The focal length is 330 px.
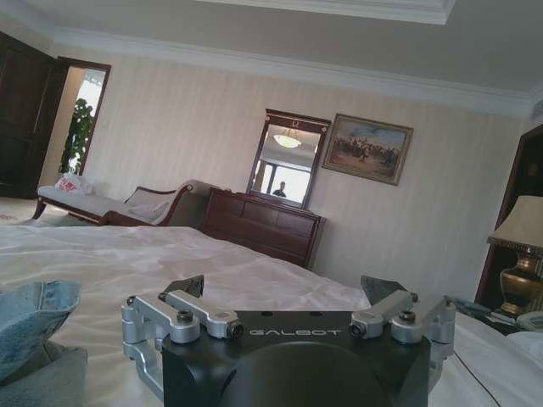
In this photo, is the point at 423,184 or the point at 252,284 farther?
the point at 423,184

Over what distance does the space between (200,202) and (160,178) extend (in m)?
0.88

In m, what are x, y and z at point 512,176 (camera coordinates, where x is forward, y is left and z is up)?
(2.931, -2.184, 0.259)

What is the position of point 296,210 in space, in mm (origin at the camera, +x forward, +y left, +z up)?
(3086, -265, -46)

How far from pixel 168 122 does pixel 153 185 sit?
78.4 centimetres

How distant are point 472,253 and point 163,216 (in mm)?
2930

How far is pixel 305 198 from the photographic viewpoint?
137.25 inches

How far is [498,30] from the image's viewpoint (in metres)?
2.32

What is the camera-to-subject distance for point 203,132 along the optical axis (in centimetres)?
389.9

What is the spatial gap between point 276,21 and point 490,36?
1688mm

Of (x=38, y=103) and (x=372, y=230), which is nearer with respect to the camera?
(x=372, y=230)

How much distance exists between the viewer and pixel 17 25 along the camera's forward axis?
13.214ft

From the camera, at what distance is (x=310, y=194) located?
3523mm

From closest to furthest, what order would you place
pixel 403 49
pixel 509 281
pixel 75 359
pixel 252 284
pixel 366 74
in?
1. pixel 75 359
2. pixel 252 284
3. pixel 509 281
4. pixel 403 49
5. pixel 366 74

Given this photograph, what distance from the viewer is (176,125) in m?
4.00

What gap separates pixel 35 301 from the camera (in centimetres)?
38.0

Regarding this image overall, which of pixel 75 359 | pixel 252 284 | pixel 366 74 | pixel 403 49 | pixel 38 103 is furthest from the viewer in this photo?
pixel 38 103

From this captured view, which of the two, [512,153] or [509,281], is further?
[512,153]

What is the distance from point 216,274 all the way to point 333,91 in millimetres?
2999

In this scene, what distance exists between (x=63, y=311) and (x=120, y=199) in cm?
413.3

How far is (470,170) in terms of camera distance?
3.13 m

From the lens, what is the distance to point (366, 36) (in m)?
2.80

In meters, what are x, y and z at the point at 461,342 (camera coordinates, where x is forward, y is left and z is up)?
(0.802, -0.473, -0.333)
